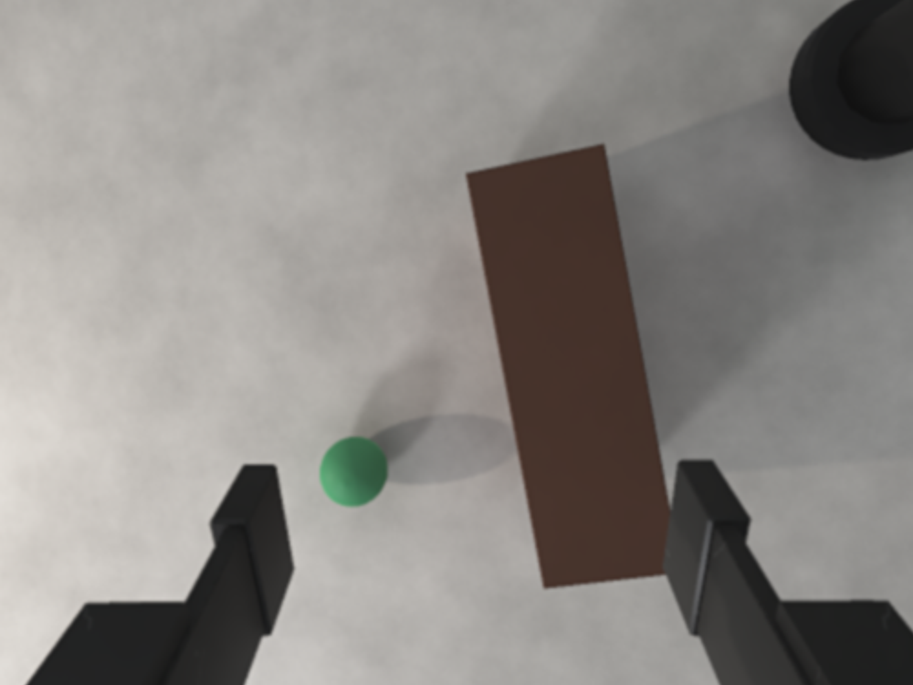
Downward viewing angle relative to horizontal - 80 degrees
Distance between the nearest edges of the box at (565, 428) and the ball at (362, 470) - 0.09 m
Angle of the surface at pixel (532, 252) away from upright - 90 degrees
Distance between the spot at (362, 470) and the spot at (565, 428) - 0.15 m
